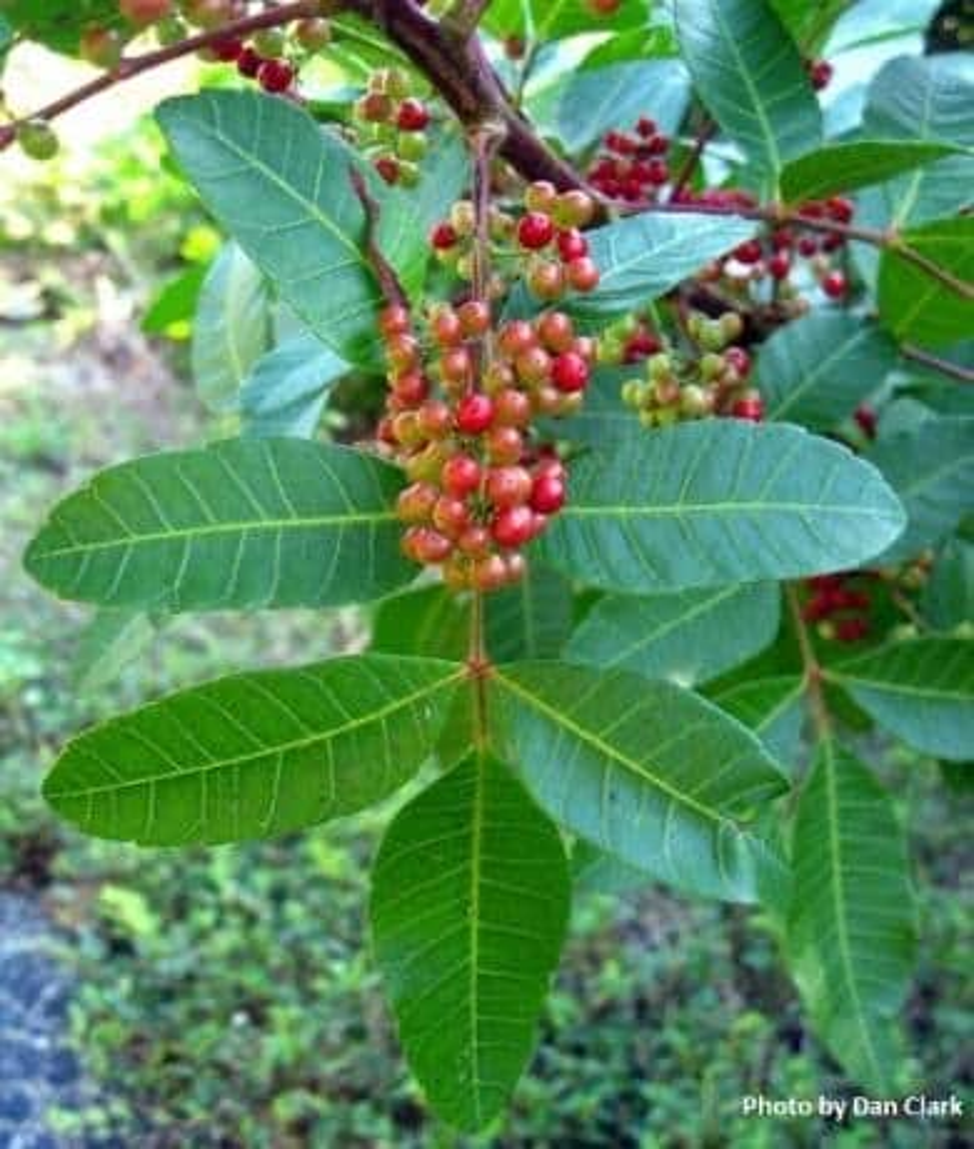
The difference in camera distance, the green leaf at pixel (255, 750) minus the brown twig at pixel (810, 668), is -123 millimeters.
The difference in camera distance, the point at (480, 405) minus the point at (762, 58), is -70 millimeters.
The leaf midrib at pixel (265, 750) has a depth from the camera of 306 millimeters.
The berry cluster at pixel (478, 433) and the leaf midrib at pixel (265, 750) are 50 millimeters apart.
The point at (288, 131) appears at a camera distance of 308 millimeters.
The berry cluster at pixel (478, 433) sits 303 millimeters from the camera.
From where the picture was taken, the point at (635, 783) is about 314 millimeters away.
